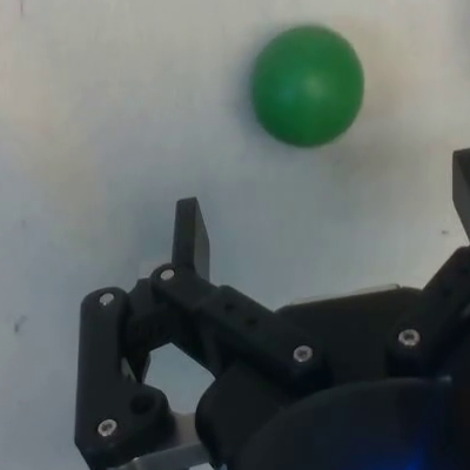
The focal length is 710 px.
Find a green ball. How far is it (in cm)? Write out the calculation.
Position in the image: (309, 81)
Opposite edges: (307, 26), (307, 146)
Size in pixels = 146 - 26 = 120 px
Actual size ≈ 4.3 cm
Depth = focal length · actual size / size in pixels = 710 · 4.3 / 120 = 25.4 cm
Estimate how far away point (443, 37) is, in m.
0.28
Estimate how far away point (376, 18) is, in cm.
27.9
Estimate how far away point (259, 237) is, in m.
0.35
